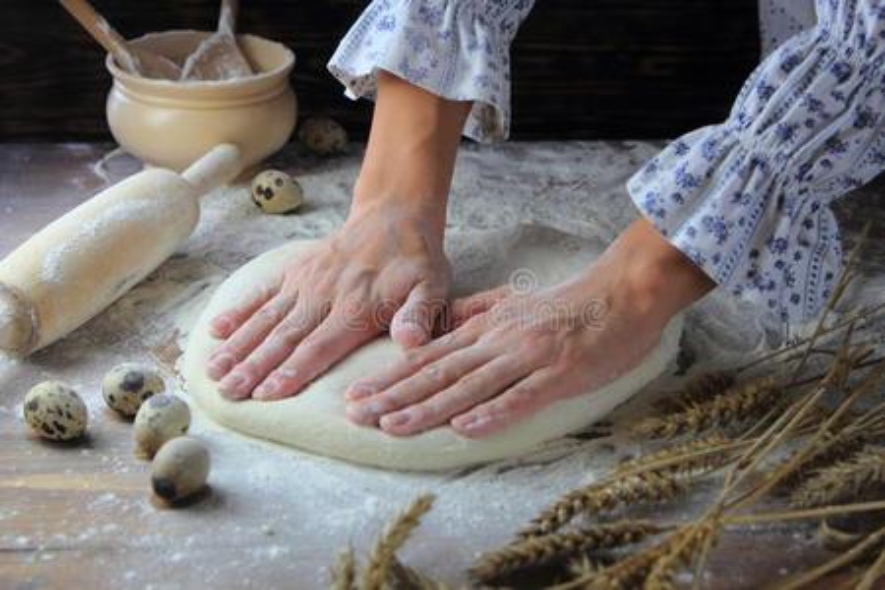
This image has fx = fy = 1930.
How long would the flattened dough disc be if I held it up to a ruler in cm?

Roughly 28.0 centimeters

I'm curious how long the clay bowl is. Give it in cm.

Roughly 13.4 centimeters

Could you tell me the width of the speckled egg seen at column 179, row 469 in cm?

Roughly 3.0 centimeters

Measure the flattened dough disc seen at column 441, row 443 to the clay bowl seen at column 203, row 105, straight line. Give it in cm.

Roughly 41.6 centimeters

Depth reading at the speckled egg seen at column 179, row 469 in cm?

Roughly 102.9 centimeters

